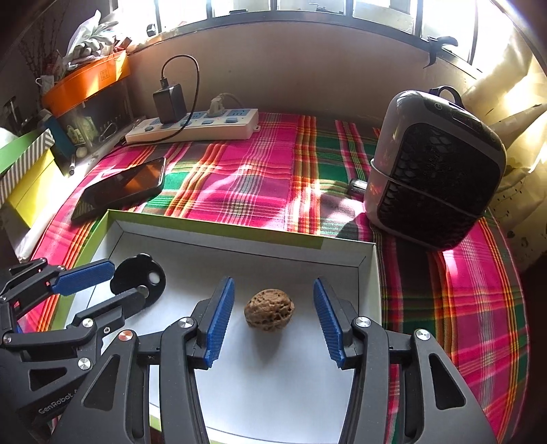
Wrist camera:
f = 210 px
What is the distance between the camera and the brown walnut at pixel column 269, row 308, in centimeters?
12 cm
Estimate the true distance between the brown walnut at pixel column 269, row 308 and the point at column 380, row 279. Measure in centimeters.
10 cm
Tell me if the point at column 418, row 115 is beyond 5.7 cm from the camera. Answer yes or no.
yes
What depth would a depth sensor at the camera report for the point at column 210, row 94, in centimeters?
39 cm
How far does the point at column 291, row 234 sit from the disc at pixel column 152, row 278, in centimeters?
11 cm
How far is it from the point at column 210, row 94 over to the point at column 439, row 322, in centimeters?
55 cm
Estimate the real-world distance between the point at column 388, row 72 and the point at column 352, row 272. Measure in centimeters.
38 cm
